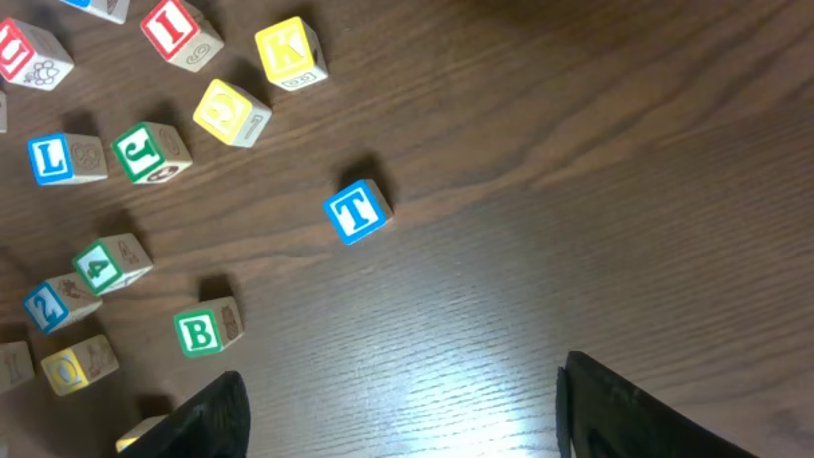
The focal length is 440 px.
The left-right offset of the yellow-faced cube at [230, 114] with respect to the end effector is 3.9 inches to the left.
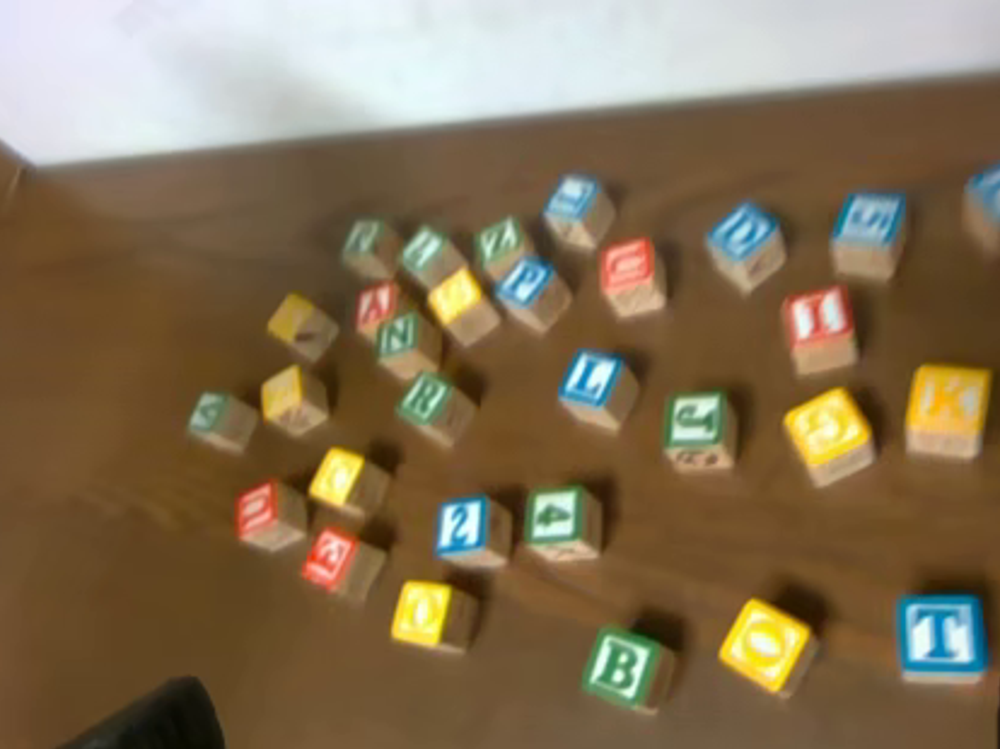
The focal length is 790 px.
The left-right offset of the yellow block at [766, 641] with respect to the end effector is 2.9 inches to the right.
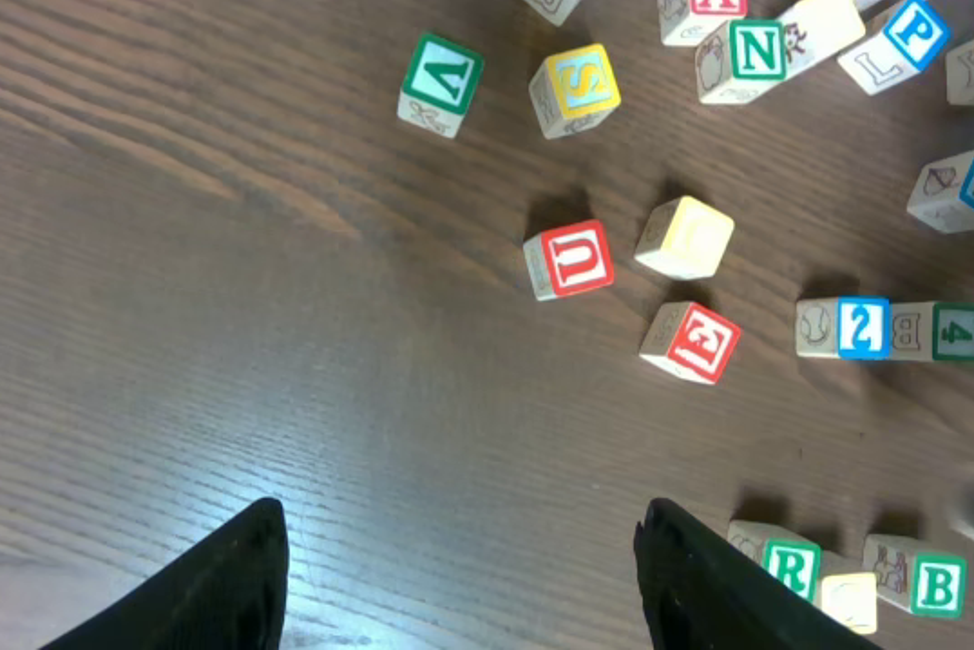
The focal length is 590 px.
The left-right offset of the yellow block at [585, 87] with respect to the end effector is 2.3 inches to the right.
